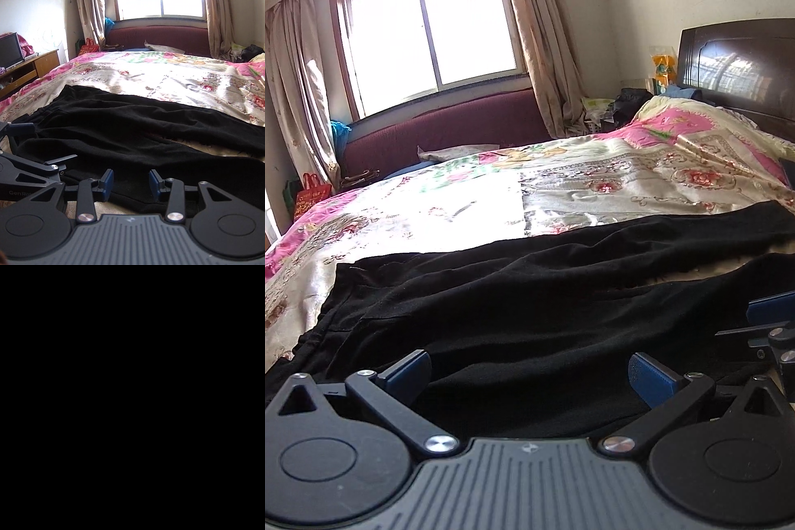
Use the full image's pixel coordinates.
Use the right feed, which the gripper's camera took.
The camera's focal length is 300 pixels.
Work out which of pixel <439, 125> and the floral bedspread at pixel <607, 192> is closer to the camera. The floral bedspread at pixel <607, 192>.
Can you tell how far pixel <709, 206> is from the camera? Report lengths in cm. Around 53.5 cm.
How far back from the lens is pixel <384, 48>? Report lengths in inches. Around 71.4 in.
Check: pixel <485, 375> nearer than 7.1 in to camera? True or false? False.
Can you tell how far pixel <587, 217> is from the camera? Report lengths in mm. Around 558 mm.
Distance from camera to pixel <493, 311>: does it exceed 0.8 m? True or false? False.
